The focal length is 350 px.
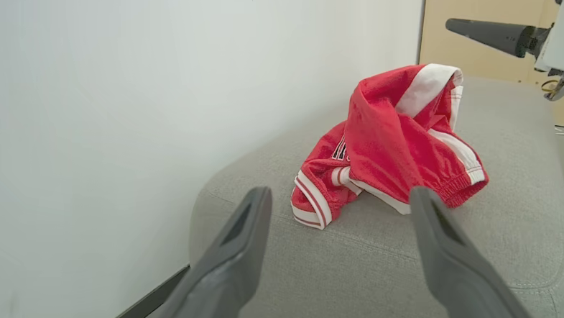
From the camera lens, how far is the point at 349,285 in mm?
421

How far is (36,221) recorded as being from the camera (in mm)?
600

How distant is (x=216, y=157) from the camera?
868 mm

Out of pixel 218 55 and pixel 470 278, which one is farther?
pixel 218 55

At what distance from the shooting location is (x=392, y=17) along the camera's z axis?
58.55 inches

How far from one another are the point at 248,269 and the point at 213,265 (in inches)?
0.40

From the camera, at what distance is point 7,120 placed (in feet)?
1.787

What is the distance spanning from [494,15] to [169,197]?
5.184ft

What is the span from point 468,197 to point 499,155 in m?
0.205

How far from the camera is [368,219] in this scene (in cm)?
43.6

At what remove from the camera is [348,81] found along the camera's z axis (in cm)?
130.0

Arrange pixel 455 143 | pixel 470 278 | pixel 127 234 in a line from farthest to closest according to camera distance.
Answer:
pixel 127 234 > pixel 455 143 > pixel 470 278

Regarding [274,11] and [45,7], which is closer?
[45,7]

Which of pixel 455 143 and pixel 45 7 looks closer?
pixel 455 143

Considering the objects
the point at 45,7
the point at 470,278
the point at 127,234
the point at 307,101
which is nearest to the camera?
the point at 470,278

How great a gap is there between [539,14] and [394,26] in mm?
639

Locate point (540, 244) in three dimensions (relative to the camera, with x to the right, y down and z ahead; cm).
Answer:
(30.4, 10.1, 36.1)

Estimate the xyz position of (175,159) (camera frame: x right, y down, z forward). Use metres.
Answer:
(-0.215, 0.003, 0.780)

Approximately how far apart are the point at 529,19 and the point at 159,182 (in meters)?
1.625

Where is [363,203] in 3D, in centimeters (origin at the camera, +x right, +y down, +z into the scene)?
(10.9, 6.1, 45.6)

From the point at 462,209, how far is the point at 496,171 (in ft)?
0.455

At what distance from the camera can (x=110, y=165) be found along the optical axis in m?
0.675

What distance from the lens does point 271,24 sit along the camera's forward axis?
91.0 cm
